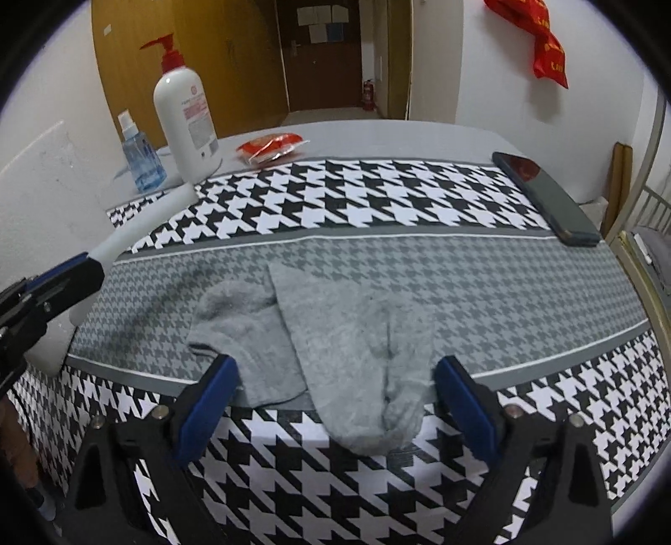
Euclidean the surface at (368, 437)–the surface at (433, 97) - 159.1 cm
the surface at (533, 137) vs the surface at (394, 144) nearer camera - the surface at (394, 144)
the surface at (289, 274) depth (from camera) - 13.5 cm
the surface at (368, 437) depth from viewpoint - 8.6 cm
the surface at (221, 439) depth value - 9.9 cm
